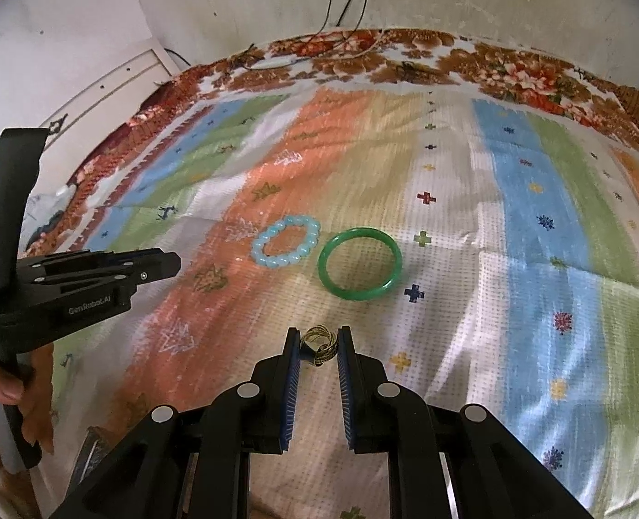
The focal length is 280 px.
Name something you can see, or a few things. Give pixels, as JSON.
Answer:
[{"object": "small gold-coloured ornate ring", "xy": [320, 344]}]

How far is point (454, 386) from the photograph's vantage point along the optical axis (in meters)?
0.16

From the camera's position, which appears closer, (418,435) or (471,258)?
(418,435)

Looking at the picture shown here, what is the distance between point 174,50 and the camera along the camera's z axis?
85.1cm

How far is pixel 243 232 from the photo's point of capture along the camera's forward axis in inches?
11.72

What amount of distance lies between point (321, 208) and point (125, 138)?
2.481 feet

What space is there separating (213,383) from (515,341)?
23.9 cm

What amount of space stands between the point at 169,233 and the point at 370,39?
0.79 metres

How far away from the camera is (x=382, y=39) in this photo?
24.96 inches

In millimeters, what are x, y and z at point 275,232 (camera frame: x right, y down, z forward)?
(-45, -27, 286)

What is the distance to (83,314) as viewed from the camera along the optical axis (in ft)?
0.31

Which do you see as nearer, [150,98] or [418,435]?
[418,435]

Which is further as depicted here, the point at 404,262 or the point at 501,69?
the point at 501,69

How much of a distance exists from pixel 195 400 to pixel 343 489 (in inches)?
5.17

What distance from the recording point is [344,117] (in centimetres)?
42.3

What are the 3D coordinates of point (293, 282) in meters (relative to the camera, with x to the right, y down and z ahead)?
(-0.023, 0.020, 0.244)

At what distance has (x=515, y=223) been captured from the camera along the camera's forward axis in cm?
23.2

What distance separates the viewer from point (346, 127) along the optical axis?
1.323 ft
